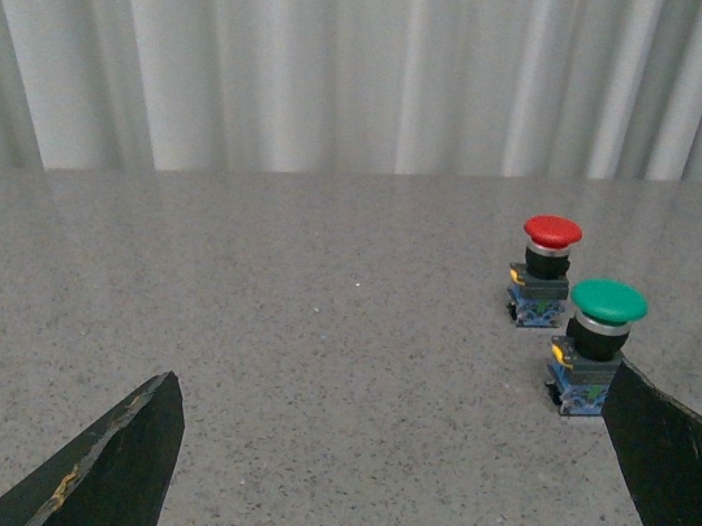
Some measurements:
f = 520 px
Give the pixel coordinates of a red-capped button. (554,232)
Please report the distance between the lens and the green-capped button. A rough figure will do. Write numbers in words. twenty-eight centimetres
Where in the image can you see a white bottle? not in frame
